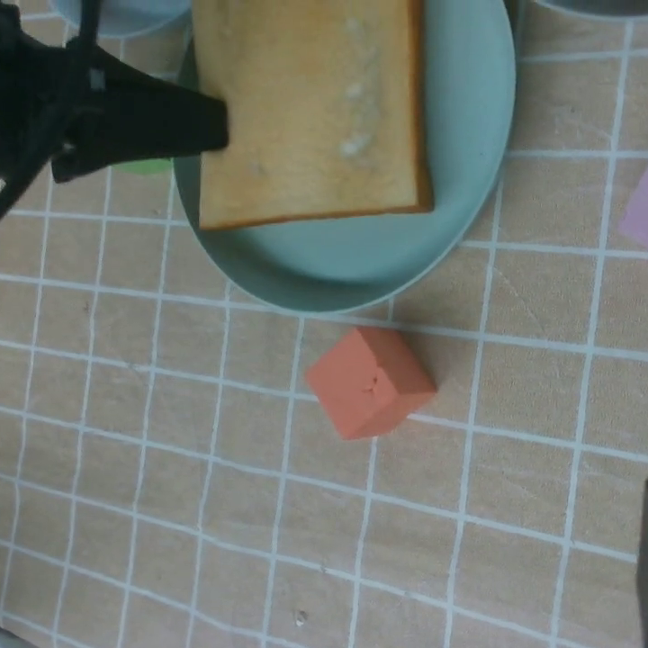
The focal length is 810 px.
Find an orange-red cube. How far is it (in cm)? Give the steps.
Location: (369, 382)
Edge pixels: (326, 412), (412, 350)
Apparent size = sqrt((412 - 326)**2 + (412 - 350)**2) = 106 px
Physical size ~ 4.8 cm
Depth = focal length * physical size / apparent size = 810 * 4.8 / 106 = 36.7 cm
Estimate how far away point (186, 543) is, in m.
0.438
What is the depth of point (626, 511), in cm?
33.1
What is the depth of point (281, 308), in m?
0.388
